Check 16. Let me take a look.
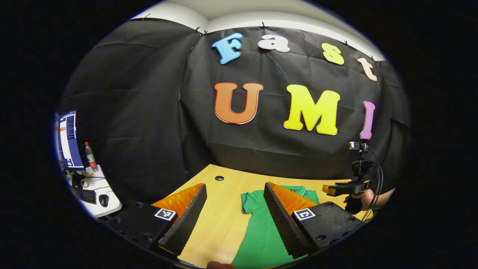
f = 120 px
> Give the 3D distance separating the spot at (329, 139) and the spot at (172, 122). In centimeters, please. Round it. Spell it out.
One hundred one centimetres
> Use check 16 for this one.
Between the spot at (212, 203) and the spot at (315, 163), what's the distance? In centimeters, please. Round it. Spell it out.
Sixty-four centimetres
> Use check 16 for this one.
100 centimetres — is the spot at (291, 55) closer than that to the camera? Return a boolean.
True
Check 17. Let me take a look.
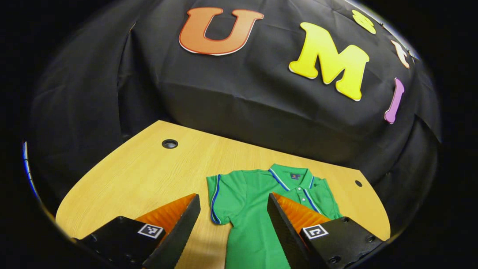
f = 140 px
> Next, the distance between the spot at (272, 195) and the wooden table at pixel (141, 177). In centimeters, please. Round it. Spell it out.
Twenty-nine centimetres
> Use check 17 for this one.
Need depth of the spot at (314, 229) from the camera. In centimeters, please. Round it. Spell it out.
Six centimetres
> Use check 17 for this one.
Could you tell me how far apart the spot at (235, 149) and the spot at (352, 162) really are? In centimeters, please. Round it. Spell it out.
Sixty-three centimetres
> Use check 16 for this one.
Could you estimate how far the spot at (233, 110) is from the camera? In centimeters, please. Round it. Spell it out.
Seventy-four centimetres
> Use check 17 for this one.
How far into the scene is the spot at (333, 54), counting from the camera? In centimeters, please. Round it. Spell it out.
Thirty-seven centimetres
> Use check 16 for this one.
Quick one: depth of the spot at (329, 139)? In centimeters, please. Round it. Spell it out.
Fifty-seven centimetres
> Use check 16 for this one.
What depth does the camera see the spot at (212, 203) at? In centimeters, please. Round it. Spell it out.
Forty-three centimetres
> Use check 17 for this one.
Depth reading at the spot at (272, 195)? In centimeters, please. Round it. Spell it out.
Thirteen centimetres
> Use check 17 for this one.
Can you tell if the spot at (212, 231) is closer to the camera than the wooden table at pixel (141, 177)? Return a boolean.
True
